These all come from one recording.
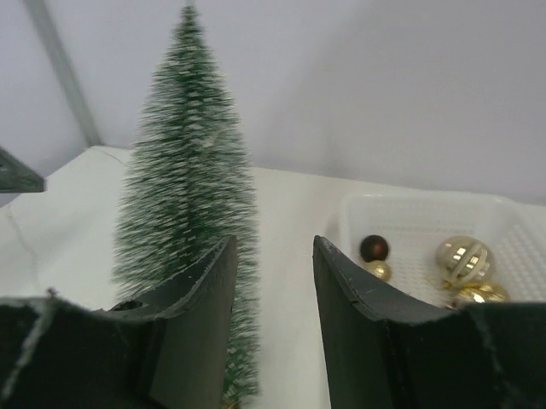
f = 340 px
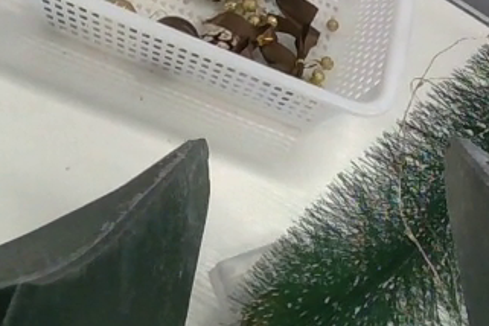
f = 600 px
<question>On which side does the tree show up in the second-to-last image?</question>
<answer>Left.</answer>
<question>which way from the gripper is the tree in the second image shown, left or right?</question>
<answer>Right.</answer>
